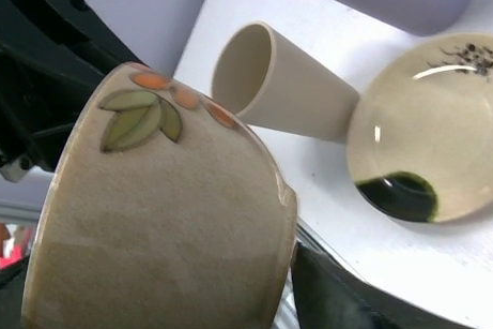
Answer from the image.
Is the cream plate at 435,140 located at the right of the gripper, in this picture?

yes

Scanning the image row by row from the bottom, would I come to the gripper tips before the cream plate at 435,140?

yes

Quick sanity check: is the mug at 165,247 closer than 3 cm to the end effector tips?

no

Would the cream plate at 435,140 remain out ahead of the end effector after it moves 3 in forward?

yes

